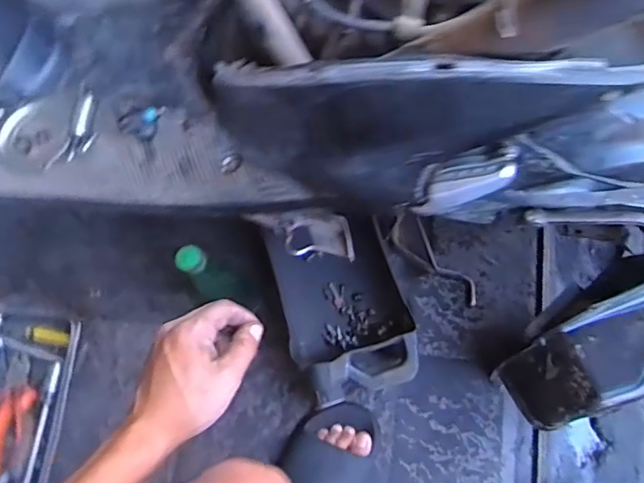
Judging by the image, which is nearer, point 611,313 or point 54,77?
point 611,313

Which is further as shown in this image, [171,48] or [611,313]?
[171,48]

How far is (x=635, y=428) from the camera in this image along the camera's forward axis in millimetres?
757

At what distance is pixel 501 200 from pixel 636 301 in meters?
0.22

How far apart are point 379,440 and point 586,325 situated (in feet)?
1.12

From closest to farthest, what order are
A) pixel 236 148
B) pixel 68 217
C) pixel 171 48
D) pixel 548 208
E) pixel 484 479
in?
pixel 548 208, pixel 236 148, pixel 171 48, pixel 484 479, pixel 68 217

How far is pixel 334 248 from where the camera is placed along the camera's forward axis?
1.935ft

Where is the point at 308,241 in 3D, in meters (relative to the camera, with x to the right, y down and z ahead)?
(-0.013, 0.000, 0.588)

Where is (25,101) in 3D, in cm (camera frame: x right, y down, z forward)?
(-34.8, -16.7, 65.8)

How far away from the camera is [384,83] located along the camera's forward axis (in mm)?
367

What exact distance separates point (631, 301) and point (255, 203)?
433mm

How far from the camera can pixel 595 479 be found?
2.475 feet

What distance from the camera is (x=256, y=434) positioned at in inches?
29.70

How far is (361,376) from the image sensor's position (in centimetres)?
70.9

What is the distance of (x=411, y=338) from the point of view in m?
0.71

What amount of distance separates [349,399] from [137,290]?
366mm

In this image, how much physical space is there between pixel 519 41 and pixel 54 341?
0.75m

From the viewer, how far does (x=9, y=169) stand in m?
0.64

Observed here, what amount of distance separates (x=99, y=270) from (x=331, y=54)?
560mm

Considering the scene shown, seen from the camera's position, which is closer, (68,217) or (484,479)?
(484,479)

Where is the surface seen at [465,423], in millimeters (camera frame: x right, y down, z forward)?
(209, 265, 748)

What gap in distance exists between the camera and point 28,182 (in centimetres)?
63.0

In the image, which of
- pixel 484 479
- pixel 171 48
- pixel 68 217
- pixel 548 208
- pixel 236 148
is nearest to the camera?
pixel 548 208
